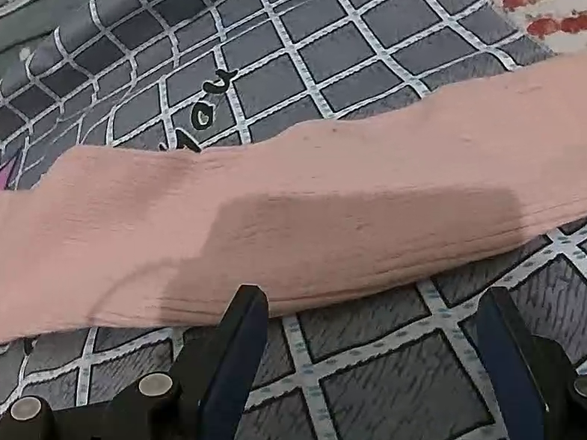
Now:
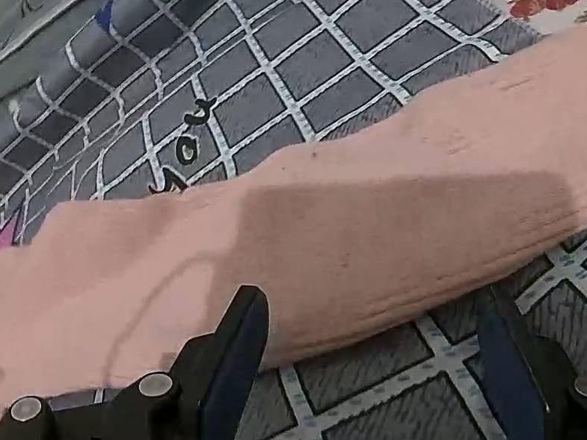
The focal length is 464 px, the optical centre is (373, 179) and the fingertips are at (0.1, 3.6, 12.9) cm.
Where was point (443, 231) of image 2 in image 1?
[448, 212]
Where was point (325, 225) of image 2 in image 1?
[337, 196]
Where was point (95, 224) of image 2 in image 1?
[99, 178]
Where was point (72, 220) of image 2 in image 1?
[76, 171]
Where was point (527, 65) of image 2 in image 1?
[540, 76]
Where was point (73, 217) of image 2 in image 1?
[77, 168]
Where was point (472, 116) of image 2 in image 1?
[485, 114]
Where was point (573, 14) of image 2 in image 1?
[585, 39]
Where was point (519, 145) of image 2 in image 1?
[526, 143]
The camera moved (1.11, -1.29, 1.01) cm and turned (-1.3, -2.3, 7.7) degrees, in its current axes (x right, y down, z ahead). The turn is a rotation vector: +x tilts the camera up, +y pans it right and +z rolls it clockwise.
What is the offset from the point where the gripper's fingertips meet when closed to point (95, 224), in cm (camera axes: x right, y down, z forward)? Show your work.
Same point in image 1: (99, 178)
Lens distortion: too large to triangulate
Depth ~ 17.4 cm
Right of the camera ~ -12.1 cm
Down from the camera ~ 1.9 cm
Offset = (right, down, depth) - fingertips = (-12.1, 1.9, 17.4) - (0.1, 3.6, 12.9) = (-12.2, -1.7, 4.5) cm
Is that point where the fingertips would close? no
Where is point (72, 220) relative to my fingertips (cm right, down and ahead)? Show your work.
Same point in image 1: (76, 171)
Lens distortion: too large to triangulate
Depth ~ 17.6 cm
Right of the camera ~ -13.5 cm
Down from the camera ~ 1.8 cm
Offset = (right, down, depth) - fingertips = (-13.5, 1.8, 17.6) - (0.1, 3.6, 12.9) = (-13.6, -1.8, 4.7) cm
Is that point where the fingertips would close? no
